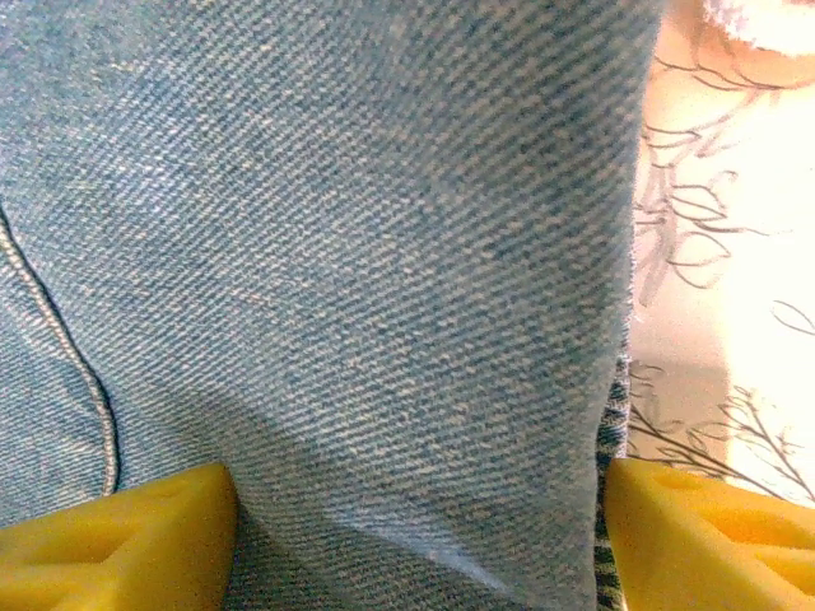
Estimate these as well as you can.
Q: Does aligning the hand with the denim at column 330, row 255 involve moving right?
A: No
